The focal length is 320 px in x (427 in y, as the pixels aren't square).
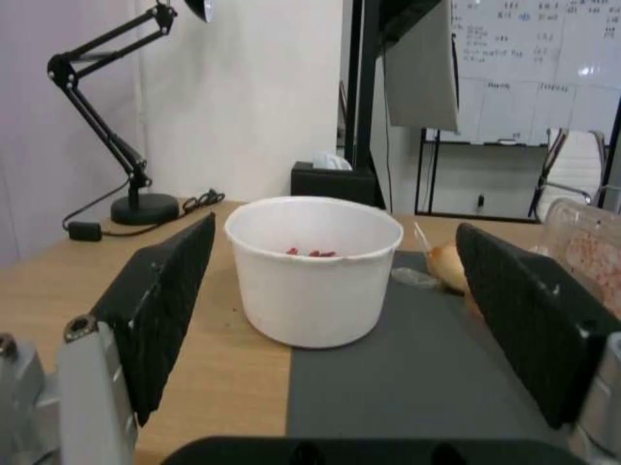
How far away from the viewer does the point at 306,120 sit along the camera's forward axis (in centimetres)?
83.7

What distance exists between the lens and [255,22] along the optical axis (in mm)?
793

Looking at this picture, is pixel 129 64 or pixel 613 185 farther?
pixel 613 185

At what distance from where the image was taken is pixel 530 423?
29.0 centimetres

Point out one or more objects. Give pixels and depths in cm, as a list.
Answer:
- smooth bowl (313, 272): 32.2 cm

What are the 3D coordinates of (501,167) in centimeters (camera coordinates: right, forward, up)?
(182.2, 295.9, 46.8)

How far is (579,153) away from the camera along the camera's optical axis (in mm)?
2265

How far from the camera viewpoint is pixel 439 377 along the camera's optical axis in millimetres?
335

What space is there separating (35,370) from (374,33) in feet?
3.183

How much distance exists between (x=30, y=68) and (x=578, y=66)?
11.507ft

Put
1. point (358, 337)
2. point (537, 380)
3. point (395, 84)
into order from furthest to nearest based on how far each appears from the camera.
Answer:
point (395, 84) → point (358, 337) → point (537, 380)

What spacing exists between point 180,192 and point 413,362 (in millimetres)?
756

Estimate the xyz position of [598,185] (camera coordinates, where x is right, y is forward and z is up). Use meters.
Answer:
(2.133, 2.291, 0.266)

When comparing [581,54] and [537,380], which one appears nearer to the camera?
[537,380]

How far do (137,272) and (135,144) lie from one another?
87.3cm

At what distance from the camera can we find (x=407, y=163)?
2.962 meters

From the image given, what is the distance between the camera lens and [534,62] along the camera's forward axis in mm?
2570

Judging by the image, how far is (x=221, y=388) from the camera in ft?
1.019
